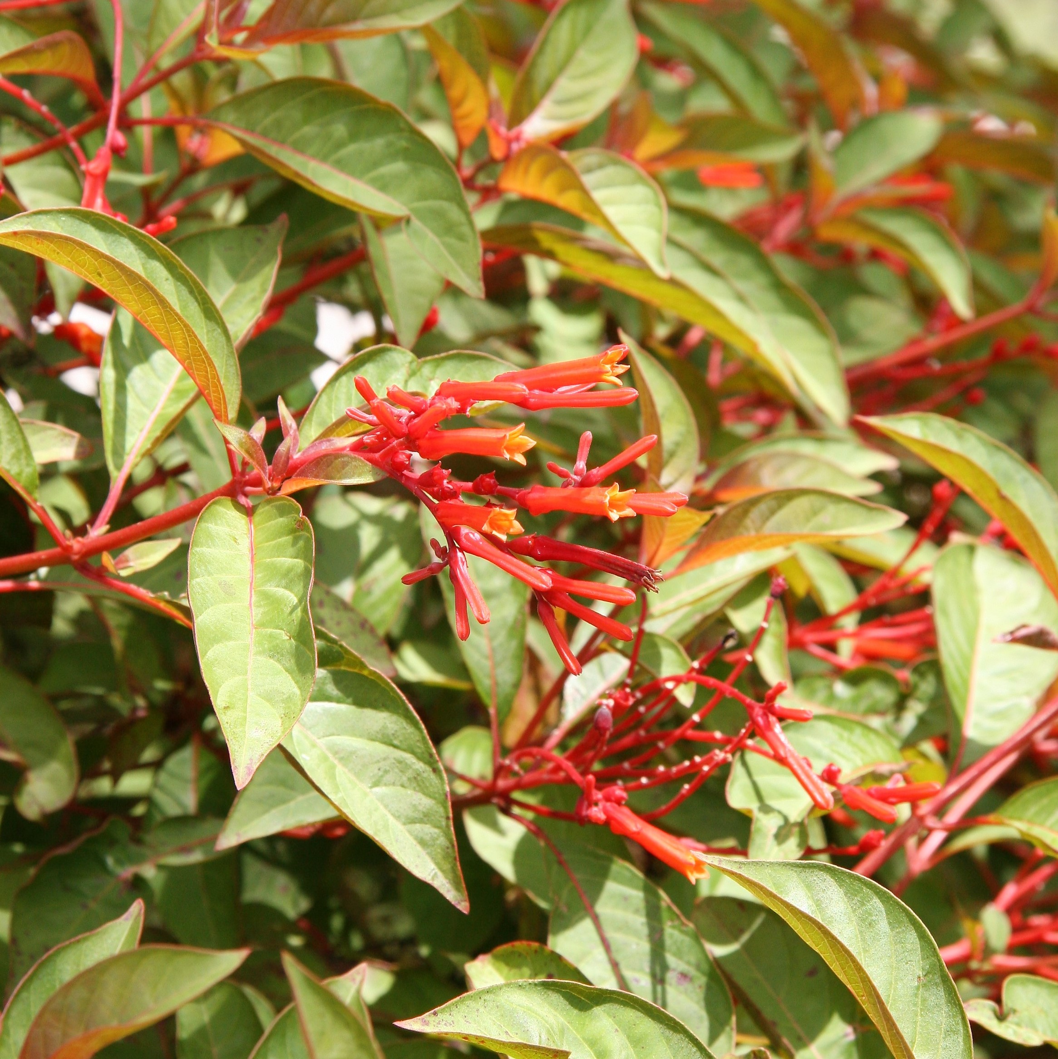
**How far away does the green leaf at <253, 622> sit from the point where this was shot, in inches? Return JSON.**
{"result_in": 10.9}

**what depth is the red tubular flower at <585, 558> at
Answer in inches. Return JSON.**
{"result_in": 11.0}

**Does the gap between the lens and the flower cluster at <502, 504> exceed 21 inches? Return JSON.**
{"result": false}

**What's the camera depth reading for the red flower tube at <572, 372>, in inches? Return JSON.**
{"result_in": 11.1}

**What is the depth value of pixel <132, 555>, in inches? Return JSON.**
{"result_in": 12.1}

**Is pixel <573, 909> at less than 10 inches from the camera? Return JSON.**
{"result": false}

